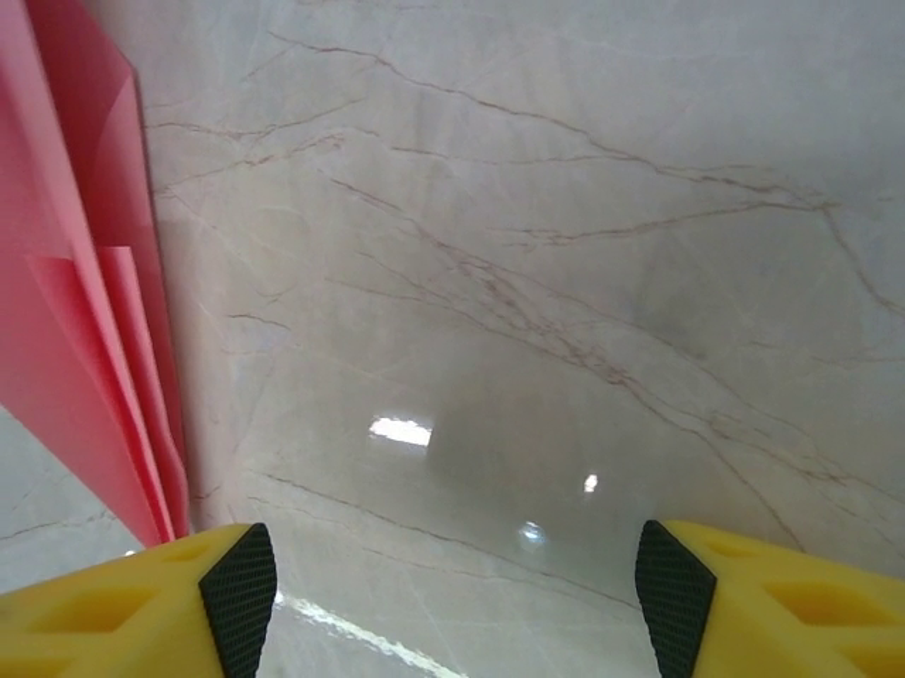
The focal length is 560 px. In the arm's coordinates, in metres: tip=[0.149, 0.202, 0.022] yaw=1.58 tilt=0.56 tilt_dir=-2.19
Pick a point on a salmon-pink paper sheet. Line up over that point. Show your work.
Salmon-pink paper sheet: at (54, 198)
Going straight down, the gripper lands at: (491, 512)
Offset right in the image ≈ -0.117 m
Offset up in the image ≈ 0.066 m
Image right, in the arm's axes = (cos(yaw), sin(yaw)) = (cos(1.58), sin(1.58)) = (-0.009, 1.000)
Image up, in the arm's axes = (-sin(yaw), cos(yaw)) = (-1.000, -0.009)
Move = offset right × image right + offset up × image up = -0.117 × (-0.009, 1.000) + 0.066 × (-1.000, -0.009) = (-0.065, -0.118) m
Goal = tip + move = (0.149, 0.202) + (-0.065, -0.118) = (0.084, 0.084) m
Distance to move = √((-0.065)² + (-0.118)²) = 0.135 m
Already lined up (within 0.02 m)? 0.135 ≥ 0.02, so no
